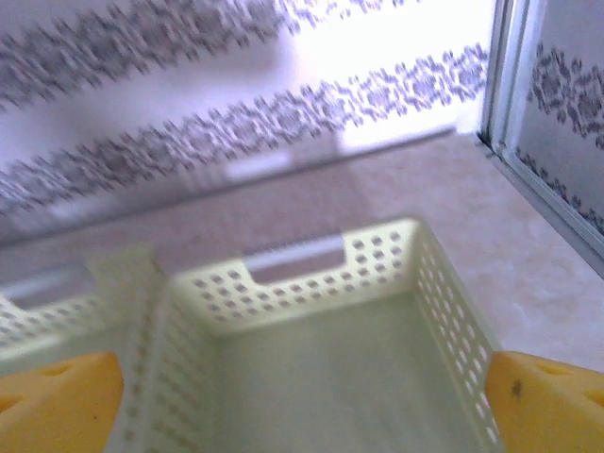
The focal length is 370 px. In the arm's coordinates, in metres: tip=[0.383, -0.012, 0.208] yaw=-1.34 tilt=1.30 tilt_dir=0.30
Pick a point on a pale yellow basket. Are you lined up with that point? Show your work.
Pale yellow basket: pixel (361, 354)
Where the gripper would land, going straight down: below the image
Offset right in the image ≈ 0.006 m
Offset up in the image ≈ 0.112 m
Image right, in the arm's axes = (cos(yaw), sin(yaw)) = (cos(-1.34), sin(-1.34)) = (0.229, -0.973)
Image up, in the arm's axes = (-sin(yaw), cos(yaw)) = (0.973, 0.229)
Move = offset right * image right + offset up * image up = 0.006 * (0.229, -0.973) + 0.112 * (0.973, 0.229) = (0.110, 0.020) m
Goal = tip + move = (0.383, -0.012) + (0.110, 0.020) = (0.493, 0.008) m
Distance to move = sqrt(0.110^2 + 0.020^2) = 0.112 m
Lined up (within 0.02 m)? 0.112 >= 0.02, so no
